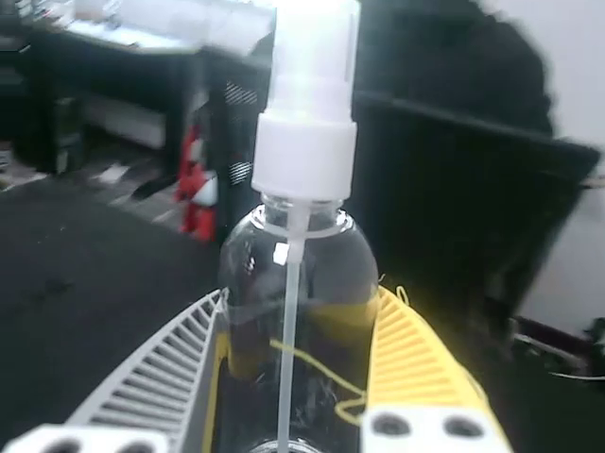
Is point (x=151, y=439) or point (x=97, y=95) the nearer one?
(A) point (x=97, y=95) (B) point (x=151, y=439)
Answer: B
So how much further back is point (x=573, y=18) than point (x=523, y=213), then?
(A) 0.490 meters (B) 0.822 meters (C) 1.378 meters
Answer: B
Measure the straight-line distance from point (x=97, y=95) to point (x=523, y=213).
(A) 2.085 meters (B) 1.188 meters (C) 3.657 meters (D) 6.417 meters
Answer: A
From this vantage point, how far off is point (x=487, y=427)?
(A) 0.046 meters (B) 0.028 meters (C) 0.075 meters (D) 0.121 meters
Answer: C
